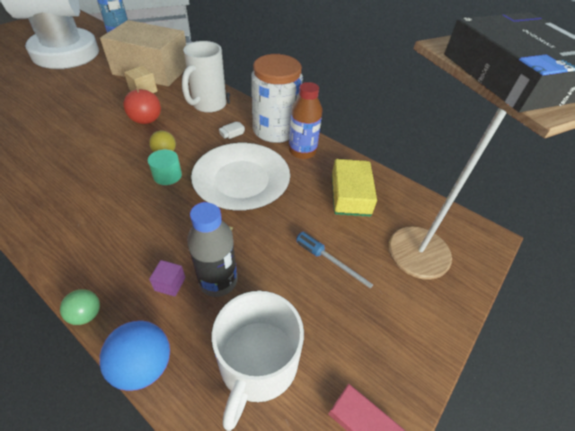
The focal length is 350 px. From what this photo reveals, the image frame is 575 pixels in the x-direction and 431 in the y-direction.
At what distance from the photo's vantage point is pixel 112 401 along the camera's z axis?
0.96 metres

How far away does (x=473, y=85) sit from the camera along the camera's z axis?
11.11 inches

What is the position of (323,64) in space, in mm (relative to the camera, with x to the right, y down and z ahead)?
(236, -981, 2289)

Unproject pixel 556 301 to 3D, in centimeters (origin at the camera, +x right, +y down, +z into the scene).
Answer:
(94.3, 30.1, 123.7)

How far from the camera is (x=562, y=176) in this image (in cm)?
168.0

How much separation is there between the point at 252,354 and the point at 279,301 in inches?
3.18

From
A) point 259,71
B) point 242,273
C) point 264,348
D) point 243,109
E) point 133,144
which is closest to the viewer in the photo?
point 264,348

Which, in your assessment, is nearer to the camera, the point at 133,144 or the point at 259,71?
the point at 259,71

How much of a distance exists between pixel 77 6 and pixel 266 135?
1.791ft

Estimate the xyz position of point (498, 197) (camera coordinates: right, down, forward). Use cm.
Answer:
(93.1, -7.7, 156.1)

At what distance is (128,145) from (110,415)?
2.461 feet

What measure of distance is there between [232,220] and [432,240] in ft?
0.98

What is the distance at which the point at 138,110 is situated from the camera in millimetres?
637

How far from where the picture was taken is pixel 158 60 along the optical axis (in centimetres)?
72.8

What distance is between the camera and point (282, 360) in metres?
0.40

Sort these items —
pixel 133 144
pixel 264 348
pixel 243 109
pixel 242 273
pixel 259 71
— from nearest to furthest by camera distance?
1. pixel 264 348
2. pixel 242 273
3. pixel 259 71
4. pixel 133 144
5. pixel 243 109

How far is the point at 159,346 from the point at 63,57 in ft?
2.41

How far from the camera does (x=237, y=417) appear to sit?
34.0cm

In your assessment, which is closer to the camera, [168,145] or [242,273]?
[242,273]

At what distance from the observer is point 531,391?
1.04 metres

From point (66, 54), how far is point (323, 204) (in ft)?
2.21

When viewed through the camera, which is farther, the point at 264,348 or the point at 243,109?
the point at 243,109

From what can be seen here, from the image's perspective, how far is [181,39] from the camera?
0.77 metres
